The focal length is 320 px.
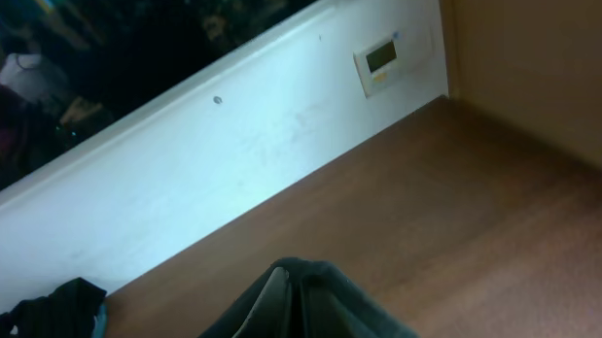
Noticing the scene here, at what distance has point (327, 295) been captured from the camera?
7.3cm

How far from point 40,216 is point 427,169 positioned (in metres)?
0.924

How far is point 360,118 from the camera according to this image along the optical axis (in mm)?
897

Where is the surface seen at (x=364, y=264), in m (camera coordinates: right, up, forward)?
(0.131, -0.200, 0.660)

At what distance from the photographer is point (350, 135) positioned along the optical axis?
91.5 centimetres

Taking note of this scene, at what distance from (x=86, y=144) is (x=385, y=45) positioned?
75.4 centimetres

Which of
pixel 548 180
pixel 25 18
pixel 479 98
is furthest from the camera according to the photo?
pixel 25 18

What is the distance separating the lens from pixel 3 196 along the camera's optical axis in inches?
26.82

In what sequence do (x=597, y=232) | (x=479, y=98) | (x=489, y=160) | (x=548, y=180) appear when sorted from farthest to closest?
(x=479, y=98) > (x=489, y=160) > (x=548, y=180) > (x=597, y=232)

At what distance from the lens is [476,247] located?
602 mm

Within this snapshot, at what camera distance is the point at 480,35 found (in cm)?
74.4

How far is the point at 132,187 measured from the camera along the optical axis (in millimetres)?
760

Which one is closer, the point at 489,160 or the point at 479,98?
the point at 489,160

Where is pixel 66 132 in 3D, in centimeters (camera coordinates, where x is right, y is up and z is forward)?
(-90.4, 14.1, 118.8)

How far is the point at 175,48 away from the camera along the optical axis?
115.5cm

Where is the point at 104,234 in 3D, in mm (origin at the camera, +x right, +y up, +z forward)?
(-507, -169, 798)

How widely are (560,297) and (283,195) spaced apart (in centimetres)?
62.2

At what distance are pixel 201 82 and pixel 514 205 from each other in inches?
27.75

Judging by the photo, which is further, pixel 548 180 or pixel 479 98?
pixel 479 98

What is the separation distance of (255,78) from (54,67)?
84.2cm

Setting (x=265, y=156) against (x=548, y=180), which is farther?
(x=265, y=156)

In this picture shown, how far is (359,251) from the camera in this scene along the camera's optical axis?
0.687 meters

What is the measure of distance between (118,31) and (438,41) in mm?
1042
